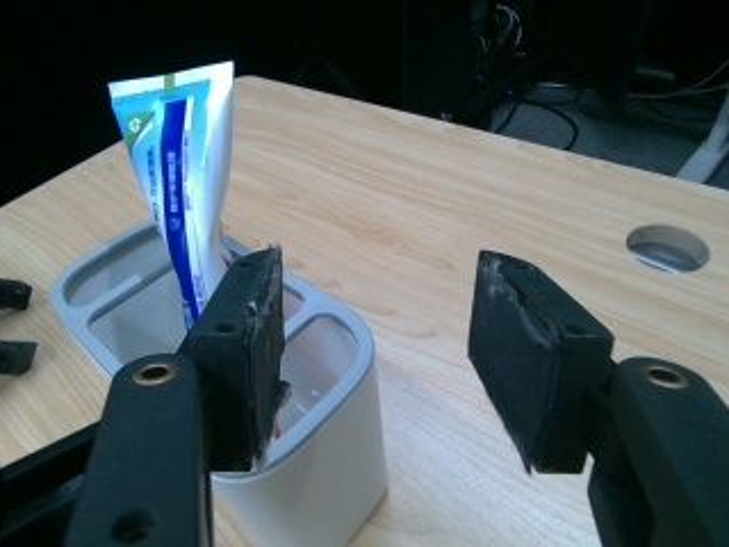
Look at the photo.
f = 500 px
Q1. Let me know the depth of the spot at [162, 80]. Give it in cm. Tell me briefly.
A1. Measured from the camera, the spot at [162, 80] is 19.0 cm away.

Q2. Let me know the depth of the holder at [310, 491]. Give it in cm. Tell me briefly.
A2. Measured from the camera, the holder at [310, 491] is 17.4 cm away.

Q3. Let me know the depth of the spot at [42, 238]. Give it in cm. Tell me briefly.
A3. Measured from the camera, the spot at [42, 238] is 43.8 cm away.

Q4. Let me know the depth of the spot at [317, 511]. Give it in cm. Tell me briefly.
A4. Measured from the camera, the spot at [317, 511] is 18.9 cm away.

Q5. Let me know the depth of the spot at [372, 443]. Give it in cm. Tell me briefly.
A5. Measured from the camera, the spot at [372, 443] is 20.2 cm away.

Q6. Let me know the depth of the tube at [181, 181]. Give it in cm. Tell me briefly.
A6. Measured from the camera, the tube at [181, 181] is 18.2 cm away.

